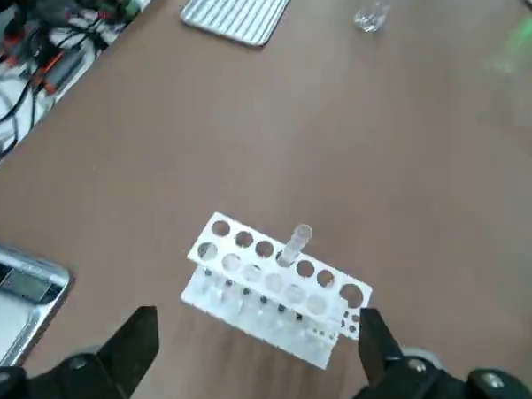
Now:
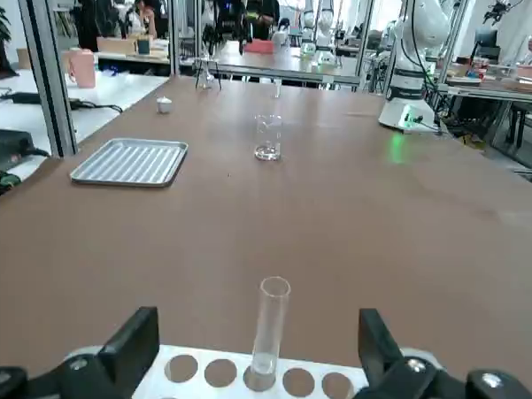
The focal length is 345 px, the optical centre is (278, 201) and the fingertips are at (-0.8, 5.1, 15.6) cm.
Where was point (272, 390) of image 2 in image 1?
[290, 268]
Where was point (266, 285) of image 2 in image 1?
[298, 229]
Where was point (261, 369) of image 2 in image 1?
[287, 256]
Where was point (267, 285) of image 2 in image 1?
[299, 229]
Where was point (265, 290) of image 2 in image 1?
[296, 231]
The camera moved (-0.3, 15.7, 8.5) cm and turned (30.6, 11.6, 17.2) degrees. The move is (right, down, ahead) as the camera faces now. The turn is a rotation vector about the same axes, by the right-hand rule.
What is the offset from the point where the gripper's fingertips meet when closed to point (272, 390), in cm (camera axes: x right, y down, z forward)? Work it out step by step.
In image 1: (290, 268)
Lens distortion: small
Corrected for the turn = (290, 268) rotated by (-30.6, -11.6, -17.2) degrees = (272, 509)
Shift in y = 509 − 390 = 119 px
Pixels from centre = 509 − 201 = 308 px
Depth = (focal length × move down − pixels from centre × move ahead) ÷ shift = (345 × 15.7 − 308 × 8.5) ÷ 119 = (5416.5 − 2618) ÷ 119 = 2798.5 ÷ 119 = 23.5 cm
Right of the camera ≈ -0.4 cm
Down from the camera ≈ 13.1 cm
From the fingertips = (right, down, depth) − fingertips = (-0.4, 13.1, 23.5) − (-0.8, 5.1, 15.6) = (0.4, 8.0, 7.9) cm
Would the fingertips close on that exact spot? no
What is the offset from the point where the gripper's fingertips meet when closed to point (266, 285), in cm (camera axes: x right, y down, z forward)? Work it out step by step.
In image 1: (298, 229)
Lens distortion: small
Corrected for the turn = (298, 229) rotated by (-30.6, -11.6, -17.2) degrees = (265, 445)
Shift in y = 445 − 285 = 160 px
Pixels from centre = 445 − 201 = 244 px
Depth = (focal length × move down − pixels from centre × move ahead) ÷ shift = (345 × 15.7 − 244 × 8.5) ÷ 160 = (5416.5 − 2074) ÷ 160 = 3342.5 ÷ 160 = 20.9 cm
Right of the camera = (x − centre x) × depth ÷ focal length = (266 − 278) × 20.9 ÷ 345 = -0.7 cm
Down from the camera = (y − centre y) × depth ÷ focal length = (285 − 201) × 20.9 ÷ 345 = 5.1 cm
From the fingertips = (right, down, depth) − fingertips = (-0.7, 5.1, 20.9) − (-0.8, 5.1, 15.6) = (0.1, 0.0, 5.3) cm
Would the fingertips close on that exact spot? no
